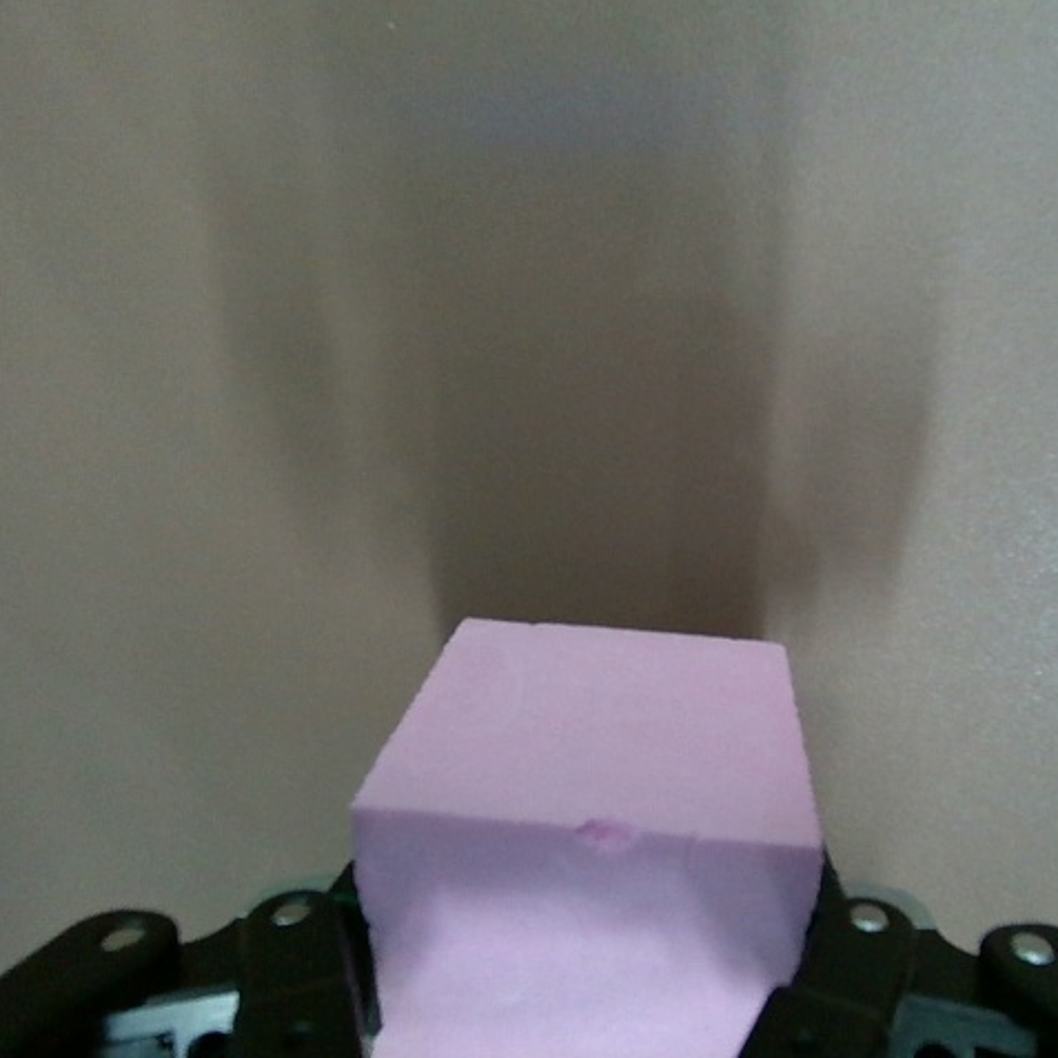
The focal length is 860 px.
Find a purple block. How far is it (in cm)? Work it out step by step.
Location: (586, 819)
Opposite edges: (355, 839), (819, 839)
Size in the image = 819 - 355 = 464 px
Real size ≈ 6.0 cm
Distance = focal length × real size / size in the image = 860 × 6.0 / 464 = 11.1 cm
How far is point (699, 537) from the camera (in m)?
0.180
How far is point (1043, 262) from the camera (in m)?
0.150
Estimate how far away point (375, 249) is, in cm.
17.6
